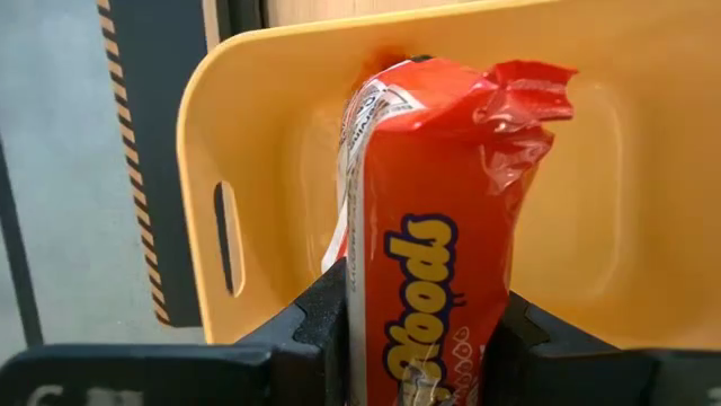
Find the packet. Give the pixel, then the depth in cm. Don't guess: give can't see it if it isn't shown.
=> (434, 248), 6 cm
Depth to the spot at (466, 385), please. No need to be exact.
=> 7 cm
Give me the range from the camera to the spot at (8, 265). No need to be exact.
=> 125 cm
